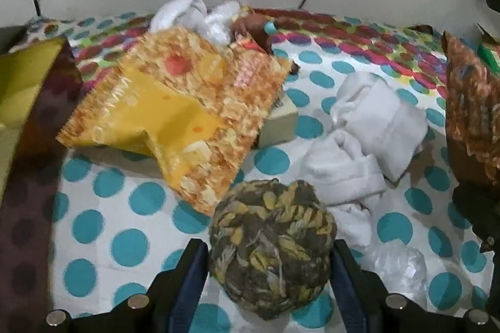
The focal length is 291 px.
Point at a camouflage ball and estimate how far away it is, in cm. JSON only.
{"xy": [271, 250], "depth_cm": 9.3}
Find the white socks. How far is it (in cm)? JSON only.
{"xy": [365, 142], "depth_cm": 17.9}
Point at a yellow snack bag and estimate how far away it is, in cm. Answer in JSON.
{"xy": [176, 110], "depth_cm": 16.9}
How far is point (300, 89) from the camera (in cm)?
24.7
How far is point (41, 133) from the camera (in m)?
0.152
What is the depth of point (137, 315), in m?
0.066
